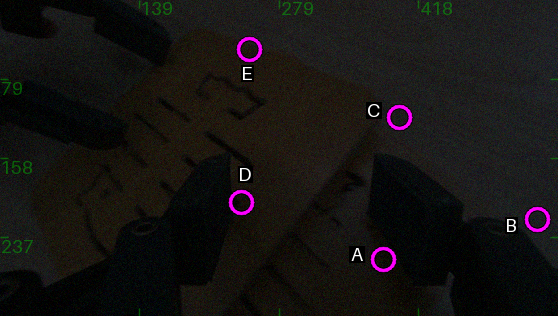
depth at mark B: 10.4 centimetres
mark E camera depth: 16.0 centimetres
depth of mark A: 8.7 centimetres
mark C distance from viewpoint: 13.1 centimetres
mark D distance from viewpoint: 10.3 centimetres
